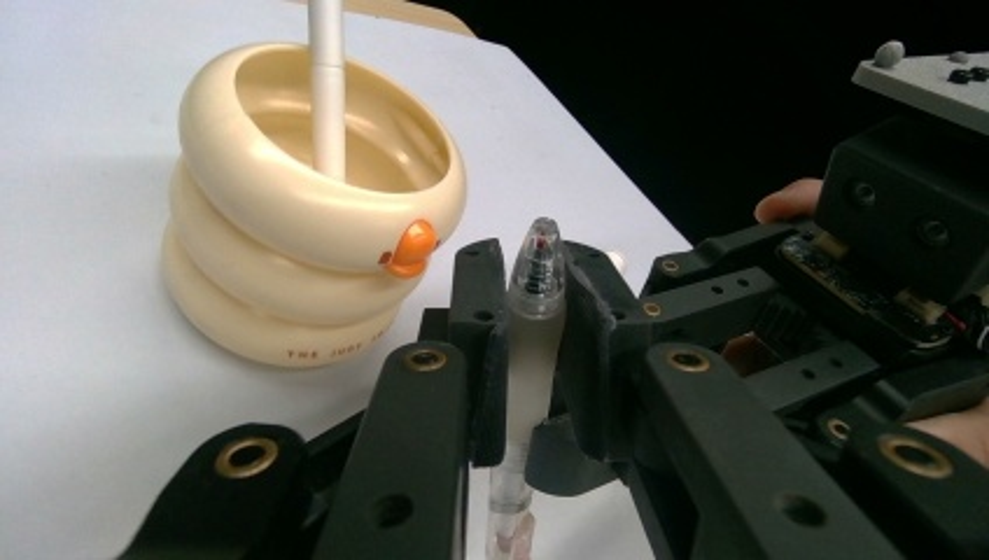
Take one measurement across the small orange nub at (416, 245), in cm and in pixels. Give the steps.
True size ≈ 2.0 cm
Opposite edges: (400, 275), (428, 224)
Size in pixels = √((428 − 400)² + (275 − 224)²) = 58 px
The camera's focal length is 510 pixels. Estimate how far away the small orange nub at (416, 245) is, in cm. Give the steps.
Depth = focal length × true size ÷ size in pixels = 510 × 2.0 ÷ 58 = 17.6 cm
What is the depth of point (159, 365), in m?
0.190
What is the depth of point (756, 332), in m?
0.158
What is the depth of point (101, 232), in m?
0.210
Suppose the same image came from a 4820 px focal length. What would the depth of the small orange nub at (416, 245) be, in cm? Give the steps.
Depth = focal length × true size ÷ size in pixels = 4820 × 2.0 ÷ 58 = 166.2 cm
